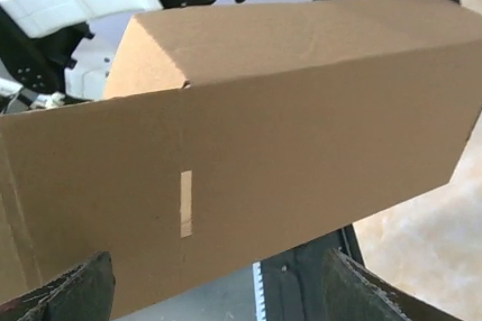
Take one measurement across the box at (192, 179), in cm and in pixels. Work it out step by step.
Physical size ≈ 10.5 cm
Endpoints: (129, 26), (230, 271)
Apparent size = √((230 - 129)² + (271 - 26)²) = 265 px
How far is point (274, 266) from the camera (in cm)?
55.8
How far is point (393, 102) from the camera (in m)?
0.18
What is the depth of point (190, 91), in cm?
12.9
